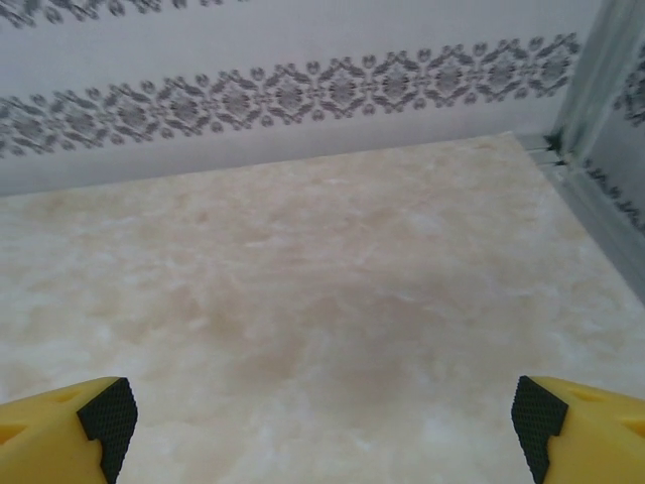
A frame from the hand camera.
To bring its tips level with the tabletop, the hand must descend 19 cm.
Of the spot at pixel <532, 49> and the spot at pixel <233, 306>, the spot at pixel <233, 306> is lower.
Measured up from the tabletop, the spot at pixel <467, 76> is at 7 cm.
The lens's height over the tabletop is 28 cm.
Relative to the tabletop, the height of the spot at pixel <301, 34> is 13 cm.
